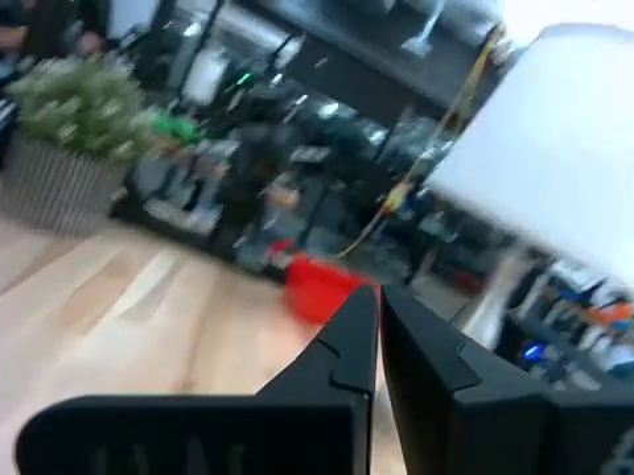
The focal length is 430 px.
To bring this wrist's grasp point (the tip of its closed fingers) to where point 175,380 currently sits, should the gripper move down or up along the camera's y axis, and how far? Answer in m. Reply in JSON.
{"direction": "down", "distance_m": 0.119}

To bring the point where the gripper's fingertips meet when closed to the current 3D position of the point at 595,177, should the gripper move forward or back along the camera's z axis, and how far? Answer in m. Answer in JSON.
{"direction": "forward", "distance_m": 0.250}

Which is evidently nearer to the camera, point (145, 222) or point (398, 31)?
point (145, 222)

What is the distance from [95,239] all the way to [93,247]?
2.9 cm

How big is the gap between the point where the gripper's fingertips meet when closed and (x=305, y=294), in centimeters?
57.6

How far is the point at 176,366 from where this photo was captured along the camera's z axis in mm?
444

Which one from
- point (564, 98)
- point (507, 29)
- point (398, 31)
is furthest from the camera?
point (398, 31)

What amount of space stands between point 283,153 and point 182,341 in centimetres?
26.6

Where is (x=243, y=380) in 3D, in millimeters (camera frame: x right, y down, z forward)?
(-78, 154, 472)

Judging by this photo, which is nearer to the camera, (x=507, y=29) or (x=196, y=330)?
(x=196, y=330)

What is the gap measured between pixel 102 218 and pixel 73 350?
0.937 feet

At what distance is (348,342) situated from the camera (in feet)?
0.240

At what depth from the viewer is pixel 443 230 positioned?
4668mm

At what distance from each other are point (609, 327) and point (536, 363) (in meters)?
0.629

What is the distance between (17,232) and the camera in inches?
21.65

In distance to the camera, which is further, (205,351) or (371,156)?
(371,156)

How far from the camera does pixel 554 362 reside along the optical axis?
3288mm

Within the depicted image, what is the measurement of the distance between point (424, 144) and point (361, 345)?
4.755 m

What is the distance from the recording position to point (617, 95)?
1.175 ft

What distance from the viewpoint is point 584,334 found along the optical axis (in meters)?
3.223

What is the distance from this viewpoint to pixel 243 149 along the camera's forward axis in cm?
59.2

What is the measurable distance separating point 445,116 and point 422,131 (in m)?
0.299

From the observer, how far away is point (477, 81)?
4420mm

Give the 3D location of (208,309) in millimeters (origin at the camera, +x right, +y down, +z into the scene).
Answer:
(-144, 95, 585)

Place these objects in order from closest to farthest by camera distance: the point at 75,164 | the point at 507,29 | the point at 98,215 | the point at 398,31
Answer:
1. the point at 75,164
2. the point at 98,215
3. the point at 507,29
4. the point at 398,31

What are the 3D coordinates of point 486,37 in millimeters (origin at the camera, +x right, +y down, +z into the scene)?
(1750, -2065, 4312)

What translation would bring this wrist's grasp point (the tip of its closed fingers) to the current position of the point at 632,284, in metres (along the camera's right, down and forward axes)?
(0.257, 0.023, 0.248)
